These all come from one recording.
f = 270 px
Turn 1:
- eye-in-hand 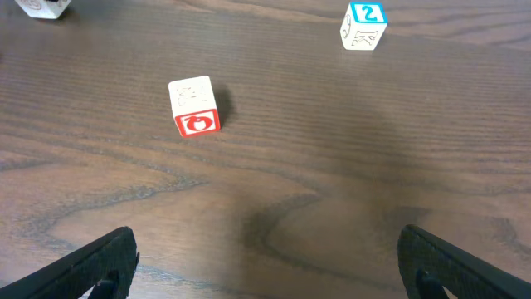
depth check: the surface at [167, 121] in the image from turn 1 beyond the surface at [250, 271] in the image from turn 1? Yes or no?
yes

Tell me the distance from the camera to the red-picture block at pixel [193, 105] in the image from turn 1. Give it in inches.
Roughly 7.3 inches from the viewpoint.

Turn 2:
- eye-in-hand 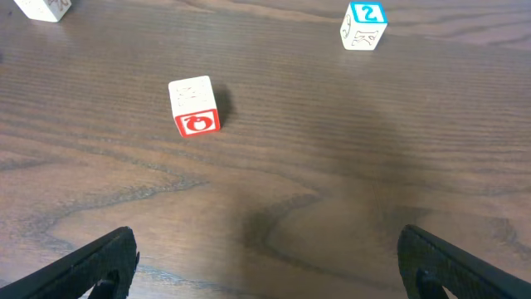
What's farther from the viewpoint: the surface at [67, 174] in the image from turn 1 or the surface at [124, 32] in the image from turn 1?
The surface at [124, 32] in the image from turn 1, it's more distant.

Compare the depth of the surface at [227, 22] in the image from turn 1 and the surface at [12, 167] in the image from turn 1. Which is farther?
Farther: the surface at [227, 22] in the image from turn 1

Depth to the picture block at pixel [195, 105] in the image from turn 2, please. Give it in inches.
That's 7.3 inches.

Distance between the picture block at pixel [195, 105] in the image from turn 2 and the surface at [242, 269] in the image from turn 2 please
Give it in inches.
Around 4.4 inches.

